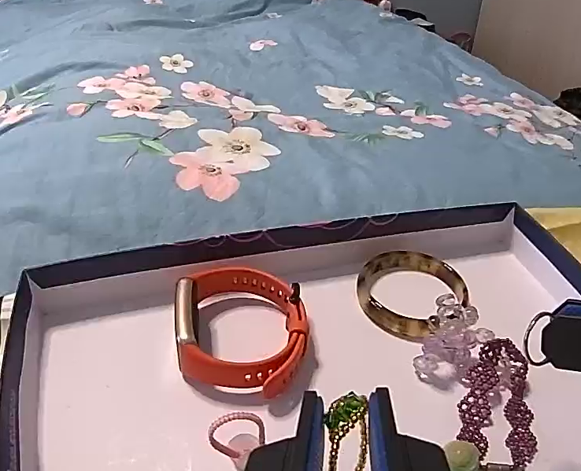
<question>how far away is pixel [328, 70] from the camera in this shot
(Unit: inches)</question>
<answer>36.9</answer>
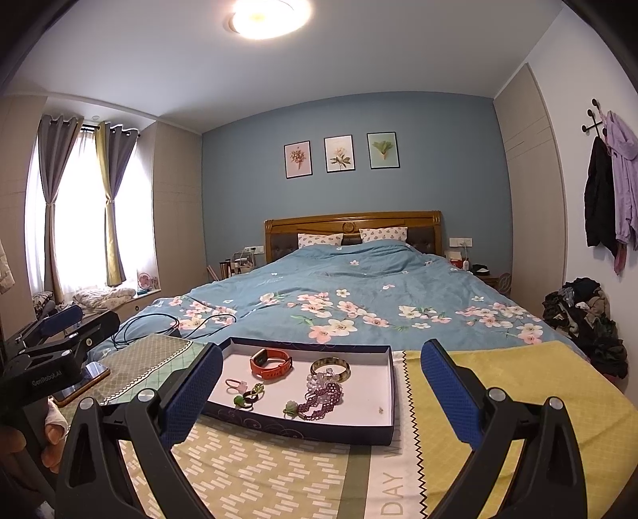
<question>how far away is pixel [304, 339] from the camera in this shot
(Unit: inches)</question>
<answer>24.7</answer>
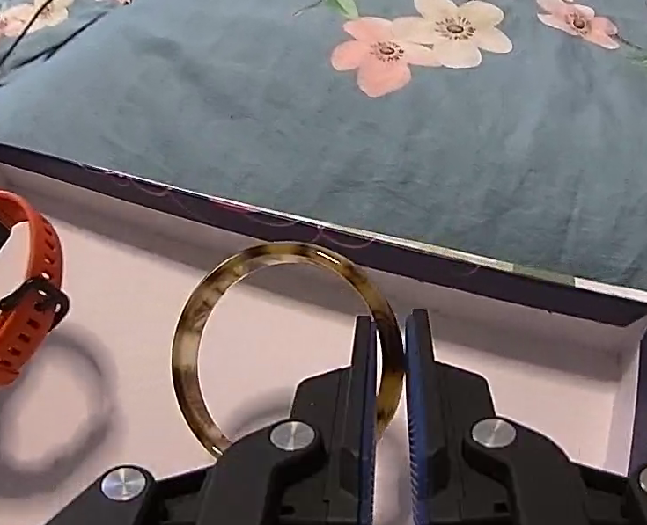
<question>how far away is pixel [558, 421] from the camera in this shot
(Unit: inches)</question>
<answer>6.1</answer>
